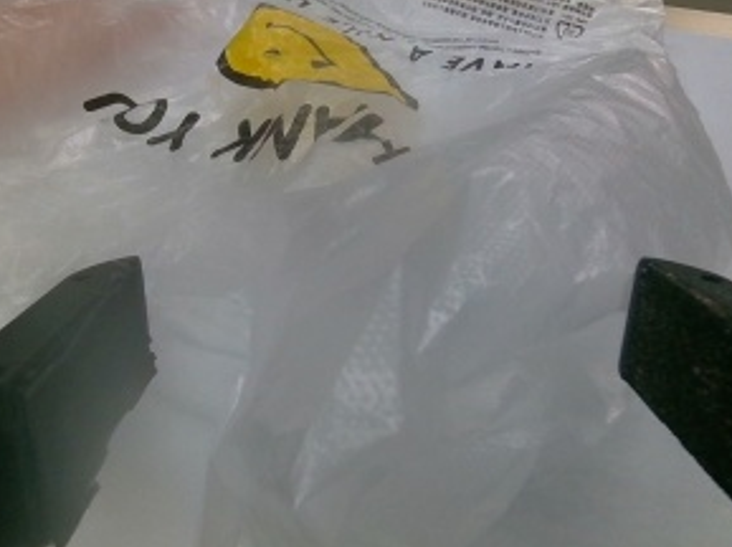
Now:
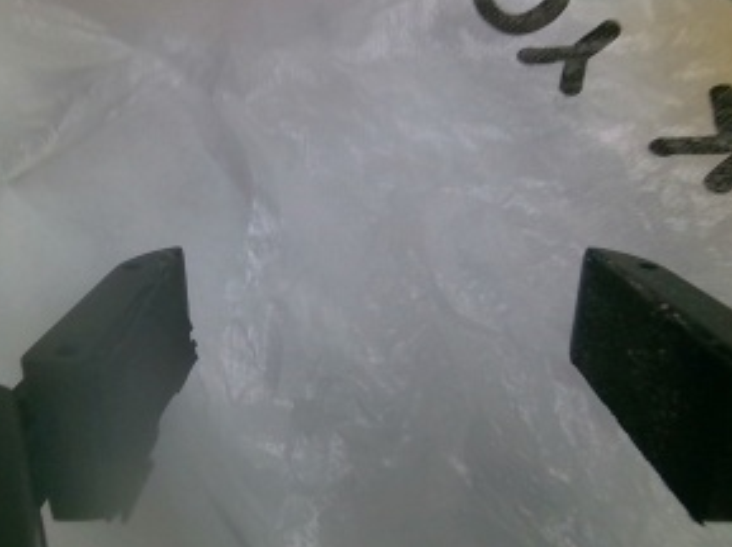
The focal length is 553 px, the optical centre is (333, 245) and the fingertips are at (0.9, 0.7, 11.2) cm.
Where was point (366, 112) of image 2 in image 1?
[60, 192]
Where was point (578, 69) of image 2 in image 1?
[179, 139]
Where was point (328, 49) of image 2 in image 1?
[30, 167]
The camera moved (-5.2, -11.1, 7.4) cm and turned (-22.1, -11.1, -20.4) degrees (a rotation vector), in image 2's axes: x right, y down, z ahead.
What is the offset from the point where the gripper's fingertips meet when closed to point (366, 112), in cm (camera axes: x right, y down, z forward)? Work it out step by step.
In image 1: (60, 192)
Lens distortion: small
Corrected for the turn = (60, 192) rotated by (22.1, 11.1, 20.4) degrees = (229, -112)
Parallax in y = -112 - 112 = -224 px
Pixels from centre = -112 - 245 = -357 px
Depth = (focal length * move down - pixels from centre * move ahead) / parallax = (553 * (-11.1) - (-357) * 7.4) / (-224) = (-6138.3 - (-2641.8)) / (-224) = -3496.5 / (-224) = 15.6 cm
Right of the camera = (x - centre x) * depth / focal length = (366 - 333) * 15.6 / 553 = 0.9 cm
Down from the camera = (y - centre y) * depth / focal length = (112 - 245) * 15.6 / 553 = -3.8 cm
From the fingertips = (right, down, depth) - fingertips = (0.9, -3.8, 15.6) - (0.9, 0.7, 11.2) = (0.0, -4.5, 4.4) cm
Between the fingers? no
